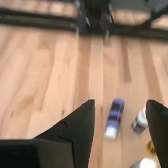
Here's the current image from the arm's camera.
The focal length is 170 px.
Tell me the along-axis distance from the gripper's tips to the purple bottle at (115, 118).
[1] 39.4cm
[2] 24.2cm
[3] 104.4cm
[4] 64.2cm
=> 2
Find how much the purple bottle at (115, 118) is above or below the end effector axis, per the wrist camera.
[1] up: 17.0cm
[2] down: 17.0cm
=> 2
